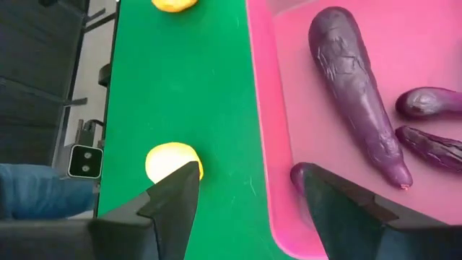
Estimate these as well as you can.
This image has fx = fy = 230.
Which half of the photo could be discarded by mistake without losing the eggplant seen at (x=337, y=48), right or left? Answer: left
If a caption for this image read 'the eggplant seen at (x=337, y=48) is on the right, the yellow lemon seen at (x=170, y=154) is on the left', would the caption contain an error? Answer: no
